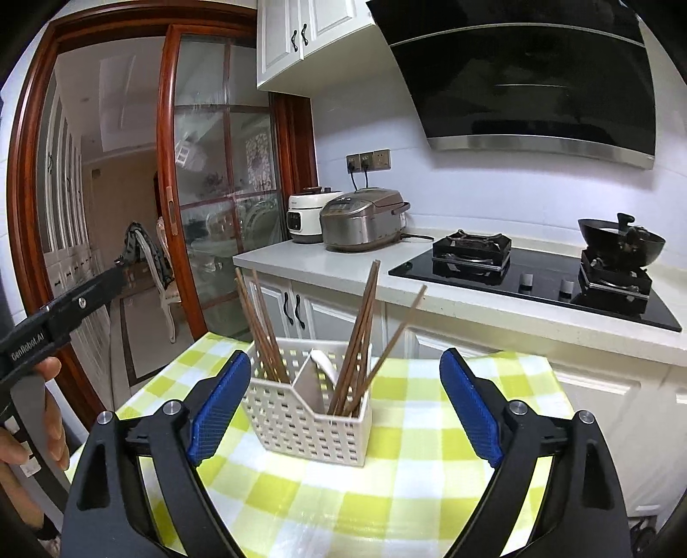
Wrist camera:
Query: How much further from the lens than the green-and-white checked tablecloth @ x=421, y=434 is the counter @ x=387, y=279, in centimeters?
Result: About 33.2 centimetres
Query: Not the pixel distance, the real one: how far is the white spoon @ x=324, y=363 from point x=134, y=165, in centimeters?
Result: About 552.3 centimetres
Query: If you stretched a string from point x=387, y=427 straight to the white perforated utensil basket @ x=309, y=416, how long would it be, in centimeters?
Result: About 15.0 centimetres
Query: What depth does the camera see point x=261, y=489 at, in centimeters?
Result: About 24.5 centimetres
Query: How far off is point x=428, y=144 from whoever took this picture, in centimeters?
Result: About 96.8 centimetres
